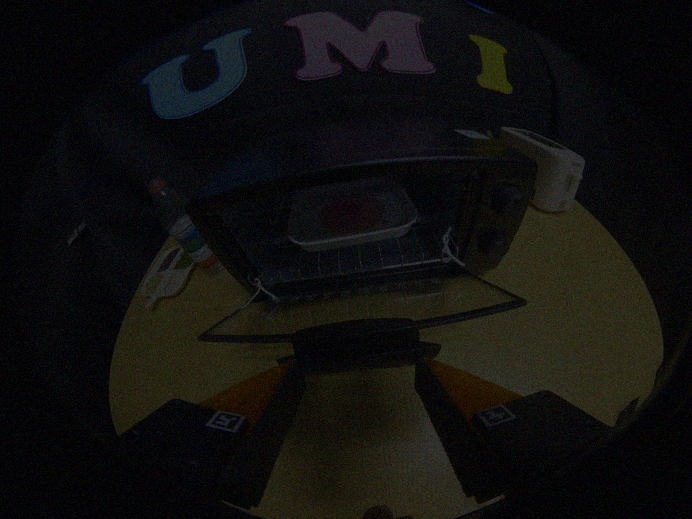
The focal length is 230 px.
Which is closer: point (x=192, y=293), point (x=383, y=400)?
point (x=383, y=400)
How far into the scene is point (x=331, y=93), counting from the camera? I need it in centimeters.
41.8 centimeters
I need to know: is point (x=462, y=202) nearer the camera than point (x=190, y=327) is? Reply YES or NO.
YES
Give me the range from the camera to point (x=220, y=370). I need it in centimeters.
23.5 centimeters
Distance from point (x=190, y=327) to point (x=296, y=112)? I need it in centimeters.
57.8 centimeters
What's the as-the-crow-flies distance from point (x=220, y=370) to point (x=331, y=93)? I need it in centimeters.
66.5 centimeters
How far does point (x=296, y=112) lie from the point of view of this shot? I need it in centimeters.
45.3 centimeters
